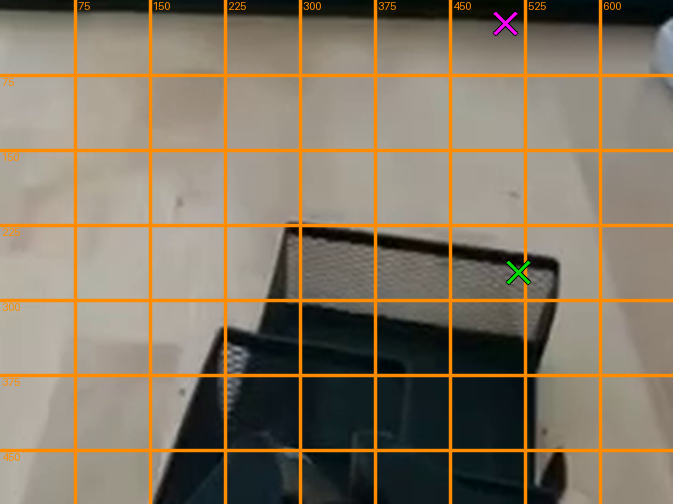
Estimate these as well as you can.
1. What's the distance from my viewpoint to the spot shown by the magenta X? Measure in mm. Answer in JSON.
{"value_mm": 564}
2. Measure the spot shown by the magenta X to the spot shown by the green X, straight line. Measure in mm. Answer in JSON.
{"value_mm": 271}
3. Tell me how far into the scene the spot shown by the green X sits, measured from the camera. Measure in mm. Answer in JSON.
{"value_mm": 340}
